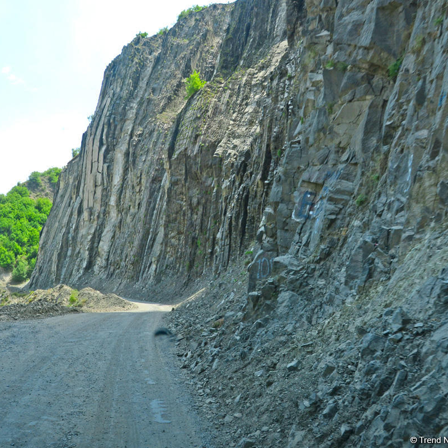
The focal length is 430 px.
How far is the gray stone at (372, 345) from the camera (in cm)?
489.1
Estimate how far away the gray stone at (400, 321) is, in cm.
478.1
